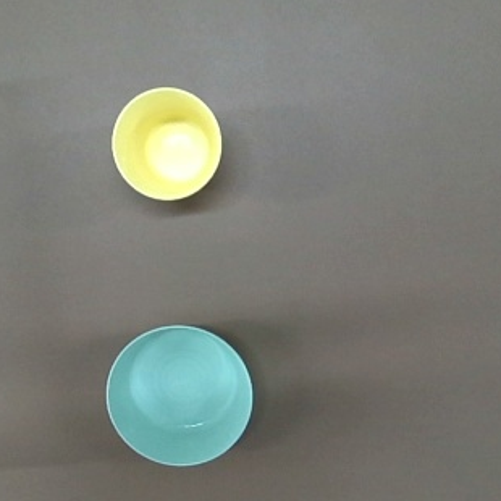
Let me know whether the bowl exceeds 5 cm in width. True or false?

True.

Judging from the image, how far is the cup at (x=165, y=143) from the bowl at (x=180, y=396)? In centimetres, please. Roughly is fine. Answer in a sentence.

My estimate is 22 cm.

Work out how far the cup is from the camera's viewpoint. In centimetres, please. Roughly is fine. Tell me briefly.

51 cm or so.

